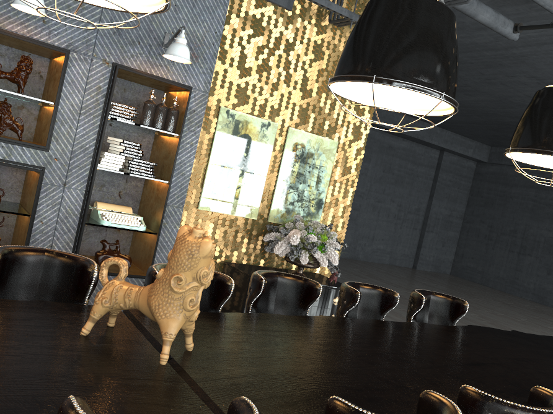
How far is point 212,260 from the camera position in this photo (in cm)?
213

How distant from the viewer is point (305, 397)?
2019 millimetres

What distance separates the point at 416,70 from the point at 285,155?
379 centimetres

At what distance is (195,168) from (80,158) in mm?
1213

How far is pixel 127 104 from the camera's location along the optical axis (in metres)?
5.41

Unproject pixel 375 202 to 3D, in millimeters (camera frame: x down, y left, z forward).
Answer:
(-146, -2904, 16131)

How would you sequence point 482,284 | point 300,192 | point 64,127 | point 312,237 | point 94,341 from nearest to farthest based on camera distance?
point 94,341 → point 64,127 → point 312,237 → point 300,192 → point 482,284

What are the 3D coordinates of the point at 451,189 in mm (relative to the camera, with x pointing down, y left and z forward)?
(-555, -5581, 17548)

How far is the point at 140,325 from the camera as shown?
244 centimetres

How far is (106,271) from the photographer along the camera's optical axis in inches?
87.9

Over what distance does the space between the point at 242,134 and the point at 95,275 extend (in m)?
3.34

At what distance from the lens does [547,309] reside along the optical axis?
14.7 m

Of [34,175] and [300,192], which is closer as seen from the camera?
[34,175]

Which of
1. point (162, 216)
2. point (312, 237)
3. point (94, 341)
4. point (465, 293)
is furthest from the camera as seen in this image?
point (465, 293)

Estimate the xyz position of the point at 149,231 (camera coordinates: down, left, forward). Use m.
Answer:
(0.23, 1.18, 5.13)

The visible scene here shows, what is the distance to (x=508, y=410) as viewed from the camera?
1913 mm

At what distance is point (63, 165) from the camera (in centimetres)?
462

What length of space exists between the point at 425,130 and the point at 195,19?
468 inches

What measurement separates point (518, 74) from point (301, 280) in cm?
724

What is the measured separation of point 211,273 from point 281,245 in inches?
140

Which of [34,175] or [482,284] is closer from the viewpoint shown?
[34,175]

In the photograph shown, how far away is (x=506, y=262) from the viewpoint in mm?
16555
